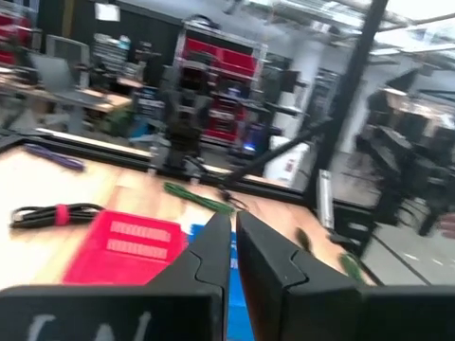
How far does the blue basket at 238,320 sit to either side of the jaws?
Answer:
right 2.1 centimetres
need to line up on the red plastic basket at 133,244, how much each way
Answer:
left 11.0 centimetres, then down 17.7 centimetres
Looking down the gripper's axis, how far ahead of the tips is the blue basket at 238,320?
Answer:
13.9 centimetres
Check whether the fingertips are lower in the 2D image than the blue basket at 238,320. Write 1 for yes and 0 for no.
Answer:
0
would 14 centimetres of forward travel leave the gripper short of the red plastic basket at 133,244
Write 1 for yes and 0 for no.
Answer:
1
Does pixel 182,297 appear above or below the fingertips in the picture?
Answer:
below
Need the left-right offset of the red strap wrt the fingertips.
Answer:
left 21.7 centimetres
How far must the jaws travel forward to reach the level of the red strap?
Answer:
29.0 centimetres
